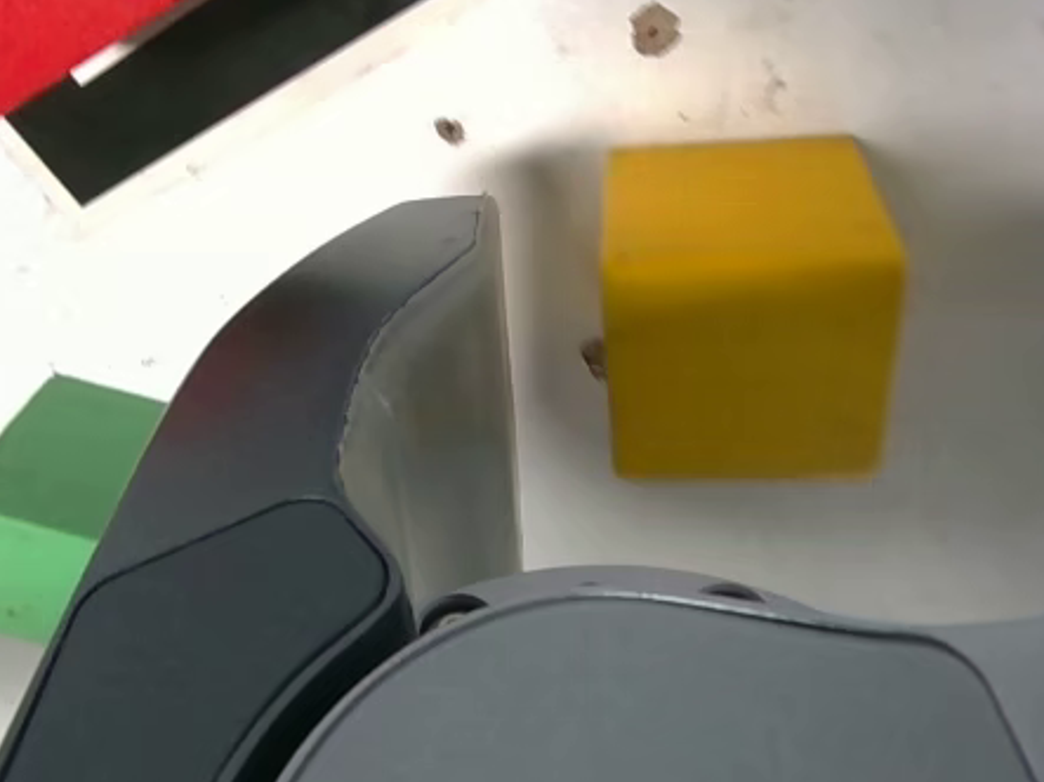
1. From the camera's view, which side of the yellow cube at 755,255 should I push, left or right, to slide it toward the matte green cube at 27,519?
Right
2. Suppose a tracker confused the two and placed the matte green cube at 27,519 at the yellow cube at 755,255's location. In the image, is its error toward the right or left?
Right
